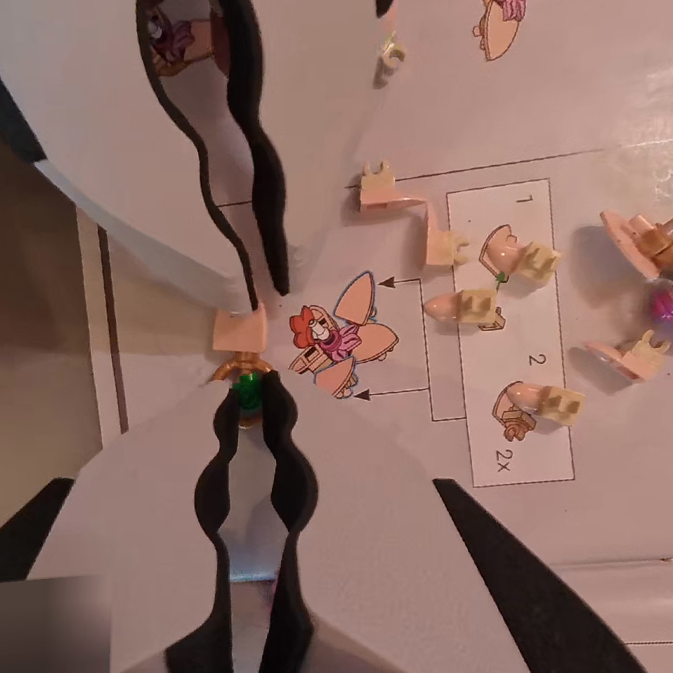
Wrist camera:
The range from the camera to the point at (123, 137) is 9.7 centimeters.
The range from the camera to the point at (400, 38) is 15.8 centimeters.
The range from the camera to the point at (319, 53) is 10.5 centimeters.
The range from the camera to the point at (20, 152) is 9.1 centimeters.
